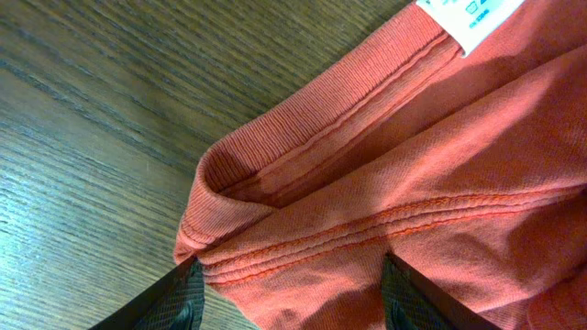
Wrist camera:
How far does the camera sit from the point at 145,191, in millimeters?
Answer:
~93 millimeters
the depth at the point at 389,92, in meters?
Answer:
~0.093 meters
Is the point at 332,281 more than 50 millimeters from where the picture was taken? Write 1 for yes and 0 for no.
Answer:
1
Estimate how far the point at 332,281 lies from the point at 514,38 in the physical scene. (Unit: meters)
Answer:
~0.100 meters
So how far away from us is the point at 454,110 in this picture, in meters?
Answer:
~0.099 meters
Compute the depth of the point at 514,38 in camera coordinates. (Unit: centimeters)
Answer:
~9.6 centimeters
